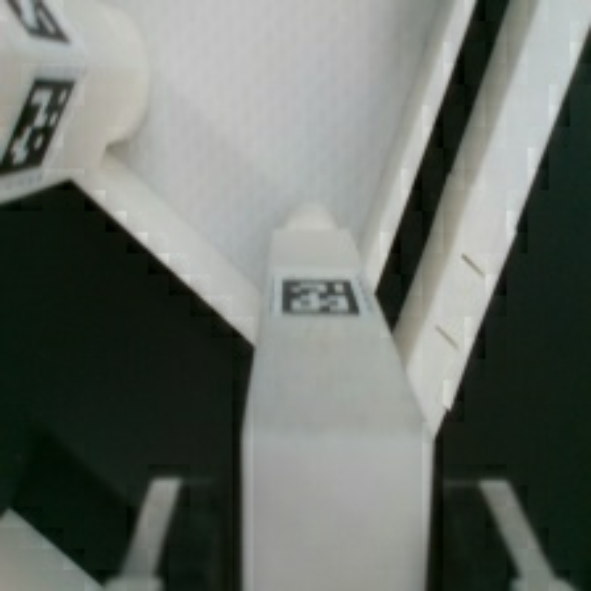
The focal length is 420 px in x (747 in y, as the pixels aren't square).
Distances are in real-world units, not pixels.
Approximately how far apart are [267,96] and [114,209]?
0.074m

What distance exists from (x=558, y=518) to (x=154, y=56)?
0.243 m

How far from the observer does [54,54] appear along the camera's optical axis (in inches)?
4.92

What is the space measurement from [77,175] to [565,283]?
0.225 m

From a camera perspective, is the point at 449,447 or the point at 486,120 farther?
the point at 449,447

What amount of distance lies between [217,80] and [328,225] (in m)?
0.063

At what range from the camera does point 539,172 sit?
19.8cm

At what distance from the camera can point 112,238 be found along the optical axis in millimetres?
205

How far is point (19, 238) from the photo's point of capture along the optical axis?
0.678 feet

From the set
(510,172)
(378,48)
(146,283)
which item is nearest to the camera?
(510,172)

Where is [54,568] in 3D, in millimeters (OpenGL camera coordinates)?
(-136, -87, -231)

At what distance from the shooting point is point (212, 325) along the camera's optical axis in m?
0.211

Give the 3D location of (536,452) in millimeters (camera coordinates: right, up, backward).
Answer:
(123, -47, -217)

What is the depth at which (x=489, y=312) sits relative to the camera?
0.208m

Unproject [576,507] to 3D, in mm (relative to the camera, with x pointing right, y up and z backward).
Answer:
(147, -65, -221)

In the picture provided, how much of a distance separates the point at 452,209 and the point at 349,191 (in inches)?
1.81

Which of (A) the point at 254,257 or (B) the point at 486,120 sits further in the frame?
(A) the point at 254,257

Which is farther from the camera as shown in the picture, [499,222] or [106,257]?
[106,257]

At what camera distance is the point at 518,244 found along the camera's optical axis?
0.664 feet

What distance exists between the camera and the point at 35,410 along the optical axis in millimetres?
219

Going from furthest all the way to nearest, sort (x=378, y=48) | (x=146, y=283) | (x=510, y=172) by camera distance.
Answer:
(x=146, y=283)
(x=378, y=48)
(x=510, y=172)

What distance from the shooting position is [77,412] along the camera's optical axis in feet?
0.719
